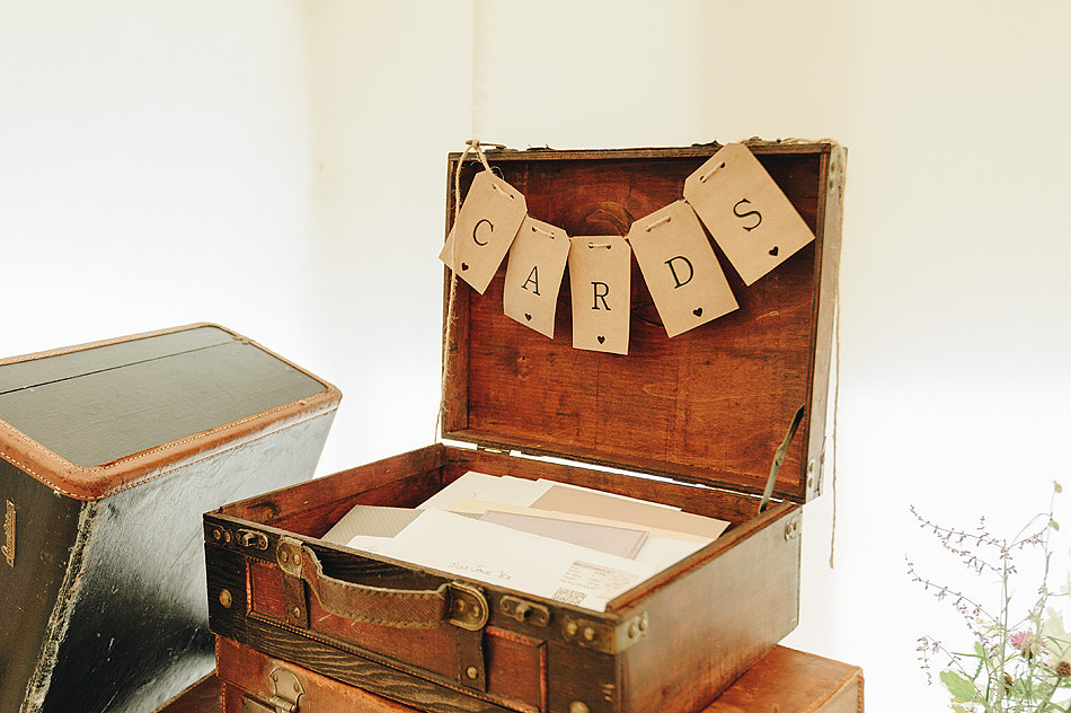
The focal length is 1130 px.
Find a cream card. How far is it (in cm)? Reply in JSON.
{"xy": [510, 560], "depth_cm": 84.8}
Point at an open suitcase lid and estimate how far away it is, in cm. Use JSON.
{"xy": [662, 376], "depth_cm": 100.2}
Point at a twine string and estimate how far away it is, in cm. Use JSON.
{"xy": [454, 276], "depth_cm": 107.9}
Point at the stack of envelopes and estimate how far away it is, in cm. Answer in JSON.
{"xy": [533, 536], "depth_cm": 87.3}
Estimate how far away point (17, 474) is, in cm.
82.9
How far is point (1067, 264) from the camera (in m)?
1.040
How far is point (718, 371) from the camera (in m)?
0.969
